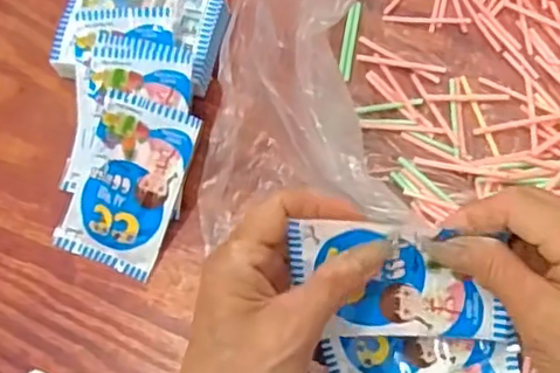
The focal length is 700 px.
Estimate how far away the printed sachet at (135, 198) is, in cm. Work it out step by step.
Edge pixels: (148, 99), (103, 263)
Real size ≈ 10.6 cm
Apparent size = √((148 − 103)² + (263 − 99)²) = 170 px
Depth = focal length × real size / apparent size = 700 × 10.6 / 170 = 43.6 cm
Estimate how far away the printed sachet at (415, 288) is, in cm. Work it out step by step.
Edge pixels: (289, 222), (515, 339)
Real size ≈ 12.3 cm
Apparent size = √((515 − 289)² + (339 − 222)²) = 254 px
Depth = focal length × real size / apparent size = 700 × 12.3 / 254 = 33.9 cm
